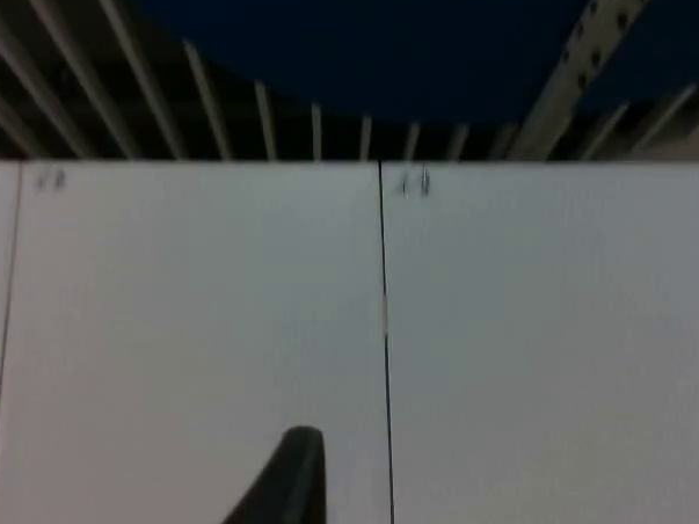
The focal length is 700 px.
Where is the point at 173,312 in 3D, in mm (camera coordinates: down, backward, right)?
(43, -600, -149)

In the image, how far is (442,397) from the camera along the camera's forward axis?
60.3cm

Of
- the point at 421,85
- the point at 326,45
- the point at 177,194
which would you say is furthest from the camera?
the point at 421,85

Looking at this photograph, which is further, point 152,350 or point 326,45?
point 326,45

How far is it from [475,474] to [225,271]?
0.274 meters

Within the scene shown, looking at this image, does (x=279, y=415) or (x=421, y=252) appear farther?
(x=421, y=252)

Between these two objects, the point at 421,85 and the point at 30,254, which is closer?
the point at 30,254

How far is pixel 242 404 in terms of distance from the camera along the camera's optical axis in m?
0.579

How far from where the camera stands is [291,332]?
1.993 ft

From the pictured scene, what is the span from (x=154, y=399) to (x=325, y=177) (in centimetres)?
25.3

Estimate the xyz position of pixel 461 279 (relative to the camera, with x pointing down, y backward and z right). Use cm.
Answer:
(1.7, -64.7, 10.3)

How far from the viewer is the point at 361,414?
588 millimetres

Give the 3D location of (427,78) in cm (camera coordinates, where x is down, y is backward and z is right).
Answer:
(-20.6, -80.0, 8.7)

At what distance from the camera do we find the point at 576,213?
69.1cm

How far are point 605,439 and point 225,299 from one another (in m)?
0.351

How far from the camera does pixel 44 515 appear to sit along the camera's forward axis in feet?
1.732

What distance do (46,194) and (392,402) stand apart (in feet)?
1.148

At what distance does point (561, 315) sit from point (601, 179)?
156 millimetres

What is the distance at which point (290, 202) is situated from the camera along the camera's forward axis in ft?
2.145

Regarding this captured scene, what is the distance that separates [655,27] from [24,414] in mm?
660

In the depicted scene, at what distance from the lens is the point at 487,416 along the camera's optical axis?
1.976 feet

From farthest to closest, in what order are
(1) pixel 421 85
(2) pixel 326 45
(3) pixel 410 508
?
(1) pixel 421 85 > (2) pixel 326 45 > (3) pixel 410 508

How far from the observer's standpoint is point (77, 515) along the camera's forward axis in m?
0.531
